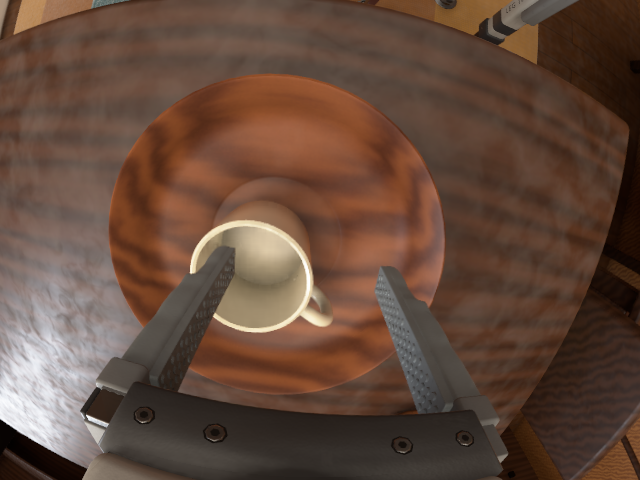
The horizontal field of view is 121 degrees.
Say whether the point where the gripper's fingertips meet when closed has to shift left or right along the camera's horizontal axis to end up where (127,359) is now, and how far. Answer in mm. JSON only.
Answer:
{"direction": "left", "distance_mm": 48}

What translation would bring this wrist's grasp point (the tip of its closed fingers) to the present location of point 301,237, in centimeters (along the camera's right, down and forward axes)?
(-0.6, -1.9, 5.7)

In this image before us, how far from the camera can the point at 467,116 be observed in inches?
9.89

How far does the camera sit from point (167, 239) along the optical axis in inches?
10.25

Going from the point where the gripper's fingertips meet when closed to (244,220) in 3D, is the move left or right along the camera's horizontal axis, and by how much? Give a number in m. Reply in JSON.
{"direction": "left", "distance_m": 0.042}

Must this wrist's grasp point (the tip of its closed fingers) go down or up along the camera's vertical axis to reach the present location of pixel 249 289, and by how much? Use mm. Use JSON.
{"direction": "down", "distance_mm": 29}

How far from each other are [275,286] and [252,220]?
0.339ft

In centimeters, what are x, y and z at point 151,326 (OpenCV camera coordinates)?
(-5.5, 2.8, 8.6)

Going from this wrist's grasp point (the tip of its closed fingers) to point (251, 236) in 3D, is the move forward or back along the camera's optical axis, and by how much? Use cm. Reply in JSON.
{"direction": "forward", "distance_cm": 10.3}

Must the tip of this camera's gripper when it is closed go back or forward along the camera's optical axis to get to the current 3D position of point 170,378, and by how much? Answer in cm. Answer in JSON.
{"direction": "back", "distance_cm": 9.2}

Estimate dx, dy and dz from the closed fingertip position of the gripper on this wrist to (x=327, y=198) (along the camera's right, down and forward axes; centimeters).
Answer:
(1.4, -5.4, 9.9)

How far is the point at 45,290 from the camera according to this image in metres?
0.297

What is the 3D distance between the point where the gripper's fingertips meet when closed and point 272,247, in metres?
0.114

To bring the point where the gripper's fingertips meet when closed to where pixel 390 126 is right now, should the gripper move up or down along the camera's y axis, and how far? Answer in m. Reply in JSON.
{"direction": "up", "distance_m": 0.095}

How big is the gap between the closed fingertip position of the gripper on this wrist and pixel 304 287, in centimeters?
6.3

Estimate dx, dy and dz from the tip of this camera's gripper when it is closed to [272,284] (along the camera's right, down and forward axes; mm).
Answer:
(-38, 26, 119)

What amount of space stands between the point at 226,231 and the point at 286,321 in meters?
0.103

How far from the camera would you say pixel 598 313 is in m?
0.504

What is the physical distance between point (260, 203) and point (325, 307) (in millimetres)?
105

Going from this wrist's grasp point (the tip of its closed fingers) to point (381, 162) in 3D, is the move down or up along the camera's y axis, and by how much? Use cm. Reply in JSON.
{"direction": "up", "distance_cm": 7.9}
